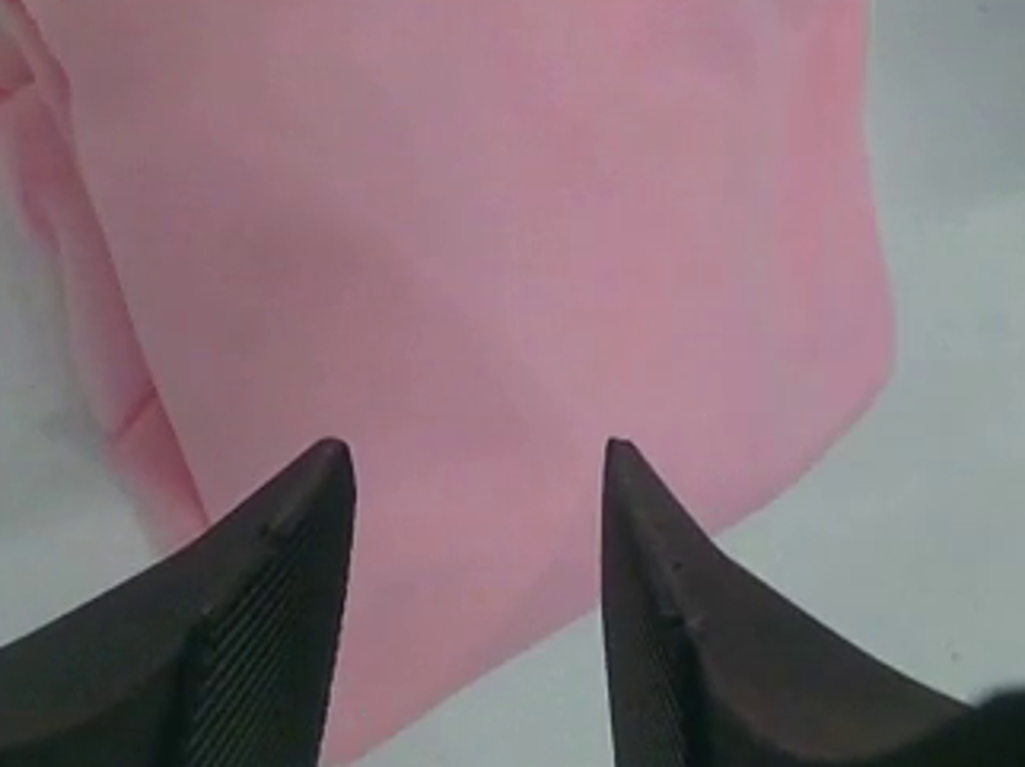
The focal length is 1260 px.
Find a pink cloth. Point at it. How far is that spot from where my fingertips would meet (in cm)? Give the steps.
Where the fingertips would meet: at (467, 460), depth ≈ 14.9 cm
Pink cloth: at (431, 141), depth ≈ 24.0 cm
Ahead = object depth - fingertip depth = 24.0 - 14.9 = 9.1 cm
Right of the fingertips ≈ -1.1 cm
Down from the fingertips ≈ -5.1 cm
Straight-line distance = √(ahead² + right² + down²) = √(9.1² + (-1.1)² + (-5.1)²) = 10.5 cm
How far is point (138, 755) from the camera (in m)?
0.07
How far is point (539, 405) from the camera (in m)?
0.27
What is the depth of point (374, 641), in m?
0.27
